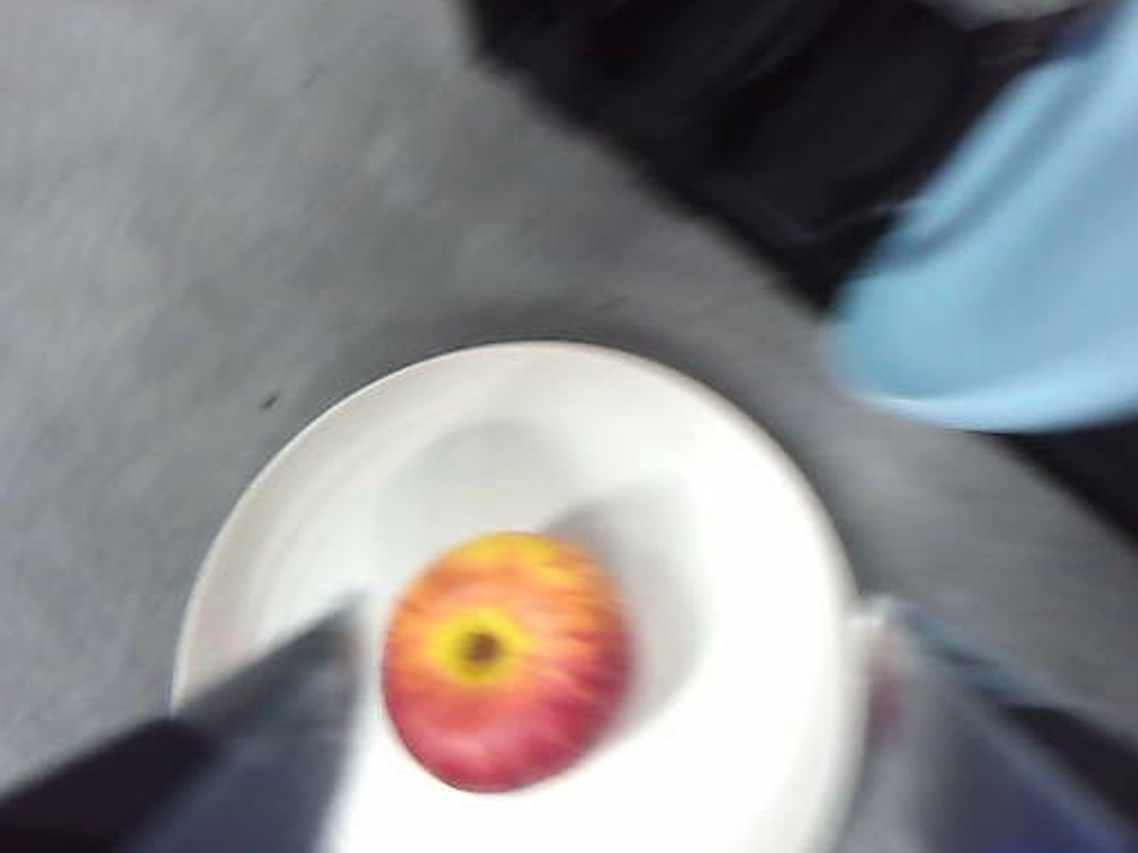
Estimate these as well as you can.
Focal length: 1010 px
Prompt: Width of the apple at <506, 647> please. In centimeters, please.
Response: about 6.5 centimeters

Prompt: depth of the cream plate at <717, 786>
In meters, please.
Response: about 0.306 meters

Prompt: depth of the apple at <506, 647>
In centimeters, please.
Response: about 25.9 centimeters

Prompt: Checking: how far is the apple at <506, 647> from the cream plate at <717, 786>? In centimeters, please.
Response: about 9.1 centimeters

